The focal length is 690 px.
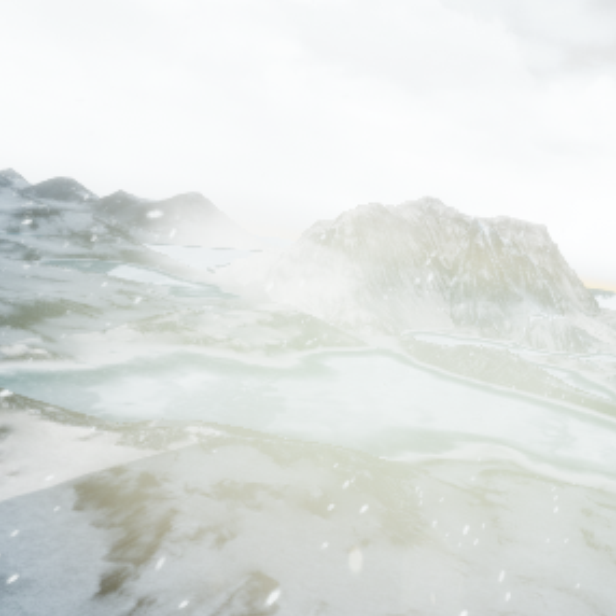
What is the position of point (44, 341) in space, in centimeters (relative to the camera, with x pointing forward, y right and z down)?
(1988, -664, 86)

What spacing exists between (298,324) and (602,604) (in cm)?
1693

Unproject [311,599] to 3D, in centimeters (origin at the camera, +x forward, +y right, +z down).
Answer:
(836, 11, 342)

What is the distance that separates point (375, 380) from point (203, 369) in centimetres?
511

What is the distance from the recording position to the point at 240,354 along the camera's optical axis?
21.6 metres

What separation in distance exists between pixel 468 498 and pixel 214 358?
34.9 ft

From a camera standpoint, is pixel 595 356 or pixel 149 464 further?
pixel 595 356

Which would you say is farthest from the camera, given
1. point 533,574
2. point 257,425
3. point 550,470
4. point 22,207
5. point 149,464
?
point 22,207

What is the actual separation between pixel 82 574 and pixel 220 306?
20.0 m

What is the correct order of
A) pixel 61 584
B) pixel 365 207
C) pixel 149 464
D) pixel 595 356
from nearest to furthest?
pixel 61 584
pixel 149 464
pixel 595 356
pixel 365 207

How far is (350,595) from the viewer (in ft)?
28.0

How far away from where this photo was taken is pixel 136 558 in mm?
8901

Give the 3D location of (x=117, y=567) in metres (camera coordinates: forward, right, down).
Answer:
(8.76, -2.11, 3.02)

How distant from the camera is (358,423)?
1720 centimetres

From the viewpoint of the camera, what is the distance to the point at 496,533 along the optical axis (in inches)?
432

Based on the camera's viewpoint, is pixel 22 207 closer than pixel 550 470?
No

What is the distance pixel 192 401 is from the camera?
17.6 metres

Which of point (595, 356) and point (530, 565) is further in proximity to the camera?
point (595, 356)

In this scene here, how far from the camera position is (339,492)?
10878 millimetres

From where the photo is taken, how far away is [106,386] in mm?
17862

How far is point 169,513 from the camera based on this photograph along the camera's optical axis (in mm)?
9842

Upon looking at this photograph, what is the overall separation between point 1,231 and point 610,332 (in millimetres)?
35478

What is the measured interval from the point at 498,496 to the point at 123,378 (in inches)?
408
